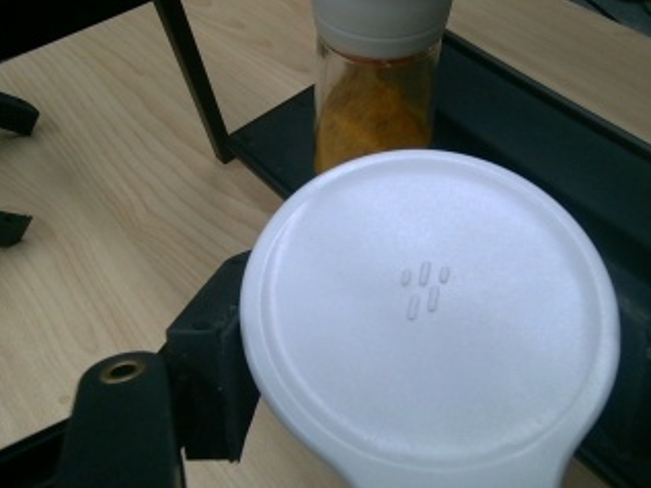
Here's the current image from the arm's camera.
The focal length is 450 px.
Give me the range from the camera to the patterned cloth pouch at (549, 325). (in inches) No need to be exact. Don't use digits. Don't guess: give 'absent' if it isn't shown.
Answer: absent
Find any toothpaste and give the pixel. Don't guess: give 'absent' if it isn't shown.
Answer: absent
